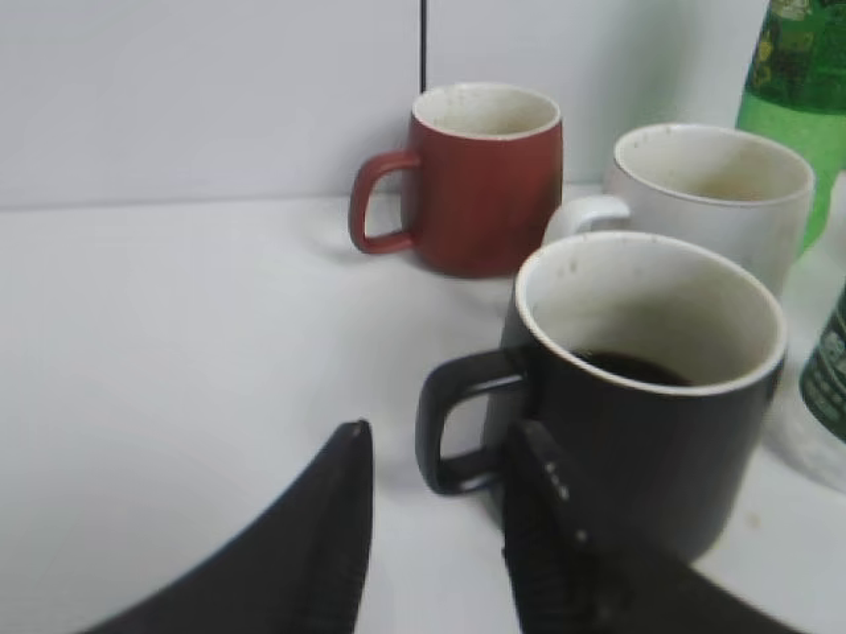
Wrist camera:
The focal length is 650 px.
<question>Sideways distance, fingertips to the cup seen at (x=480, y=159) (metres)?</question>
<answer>0.024 m right</answer>
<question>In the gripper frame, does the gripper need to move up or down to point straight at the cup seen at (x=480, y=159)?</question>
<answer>up</answer>
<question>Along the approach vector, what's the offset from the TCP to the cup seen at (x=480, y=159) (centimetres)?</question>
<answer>21.8 cm</answer>
